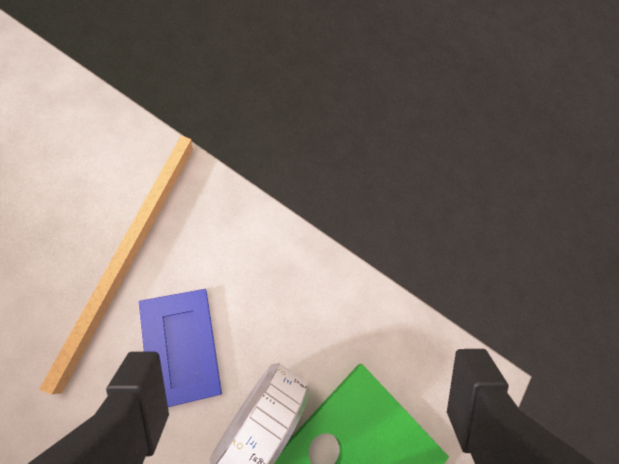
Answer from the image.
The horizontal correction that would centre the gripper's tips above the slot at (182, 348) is 7 centimetres.
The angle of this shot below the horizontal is 69 degrees.
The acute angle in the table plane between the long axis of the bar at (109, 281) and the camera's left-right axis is 70 degrees.
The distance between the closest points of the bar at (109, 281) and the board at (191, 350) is 2 centimetres.
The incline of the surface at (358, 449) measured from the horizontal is 0 degrees.
